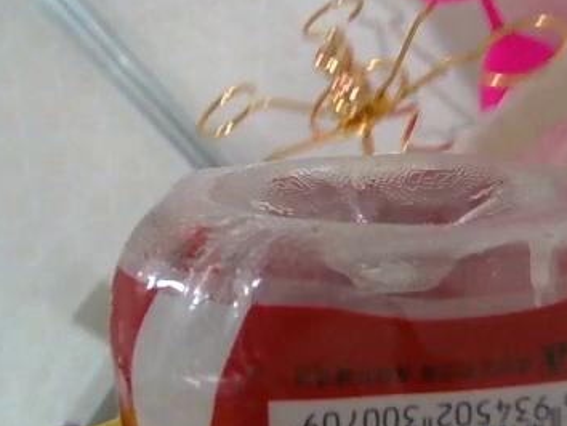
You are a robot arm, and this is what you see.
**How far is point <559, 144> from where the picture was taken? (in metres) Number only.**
0.290

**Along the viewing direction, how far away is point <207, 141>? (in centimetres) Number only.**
90.8

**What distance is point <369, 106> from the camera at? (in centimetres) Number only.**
37.5

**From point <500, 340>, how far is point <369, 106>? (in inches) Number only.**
13.0

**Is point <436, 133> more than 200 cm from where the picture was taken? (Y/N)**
N

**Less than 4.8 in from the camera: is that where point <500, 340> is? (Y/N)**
Y

